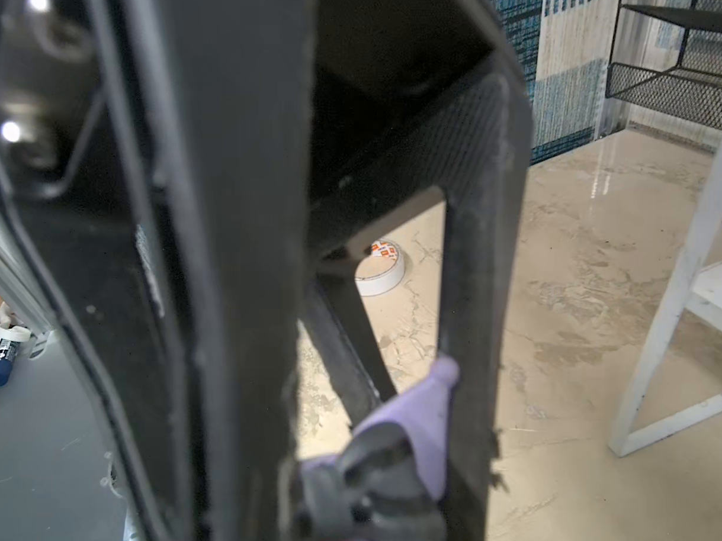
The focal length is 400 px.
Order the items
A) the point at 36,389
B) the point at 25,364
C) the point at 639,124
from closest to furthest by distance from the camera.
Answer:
the point at 36,389
the point at 25,364
the point at 639,124

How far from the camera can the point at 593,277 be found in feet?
1.57

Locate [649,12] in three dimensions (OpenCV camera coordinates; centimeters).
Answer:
(38.6, -32.4, 59.8)

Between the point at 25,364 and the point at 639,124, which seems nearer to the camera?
the point at 25,364

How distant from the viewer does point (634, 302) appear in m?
0.44

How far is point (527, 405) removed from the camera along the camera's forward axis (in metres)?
0.37

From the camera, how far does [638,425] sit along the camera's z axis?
339mm

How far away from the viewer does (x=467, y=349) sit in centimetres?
6.6

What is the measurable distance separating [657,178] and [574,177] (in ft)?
0.33

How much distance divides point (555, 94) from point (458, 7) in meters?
0.78

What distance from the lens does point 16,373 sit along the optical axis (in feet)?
1.71

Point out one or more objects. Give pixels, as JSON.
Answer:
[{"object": "white tape roll", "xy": [379, 268]}]

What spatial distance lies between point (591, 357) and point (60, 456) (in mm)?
564

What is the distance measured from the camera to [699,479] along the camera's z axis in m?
0.30

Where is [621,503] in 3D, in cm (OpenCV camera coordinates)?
(18.9, 16.0, 29.9)

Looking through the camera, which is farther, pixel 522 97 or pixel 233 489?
pixel 522 97

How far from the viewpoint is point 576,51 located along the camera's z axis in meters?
0.71

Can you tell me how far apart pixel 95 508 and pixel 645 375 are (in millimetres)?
471
